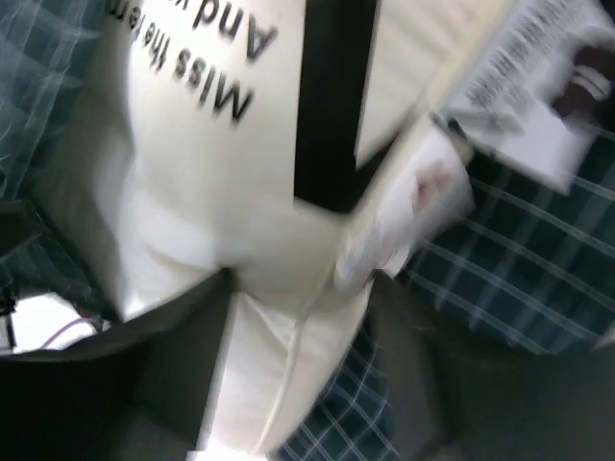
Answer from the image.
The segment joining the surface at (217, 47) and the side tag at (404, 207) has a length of 74 millimetres.
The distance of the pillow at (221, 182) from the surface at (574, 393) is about 110 millimetres.
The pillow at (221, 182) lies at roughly 126 millimetres from the camera.
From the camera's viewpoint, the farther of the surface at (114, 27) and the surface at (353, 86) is the surface at (114, 27).
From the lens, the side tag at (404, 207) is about 112 millimetres away.
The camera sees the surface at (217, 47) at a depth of 114 millimetres.
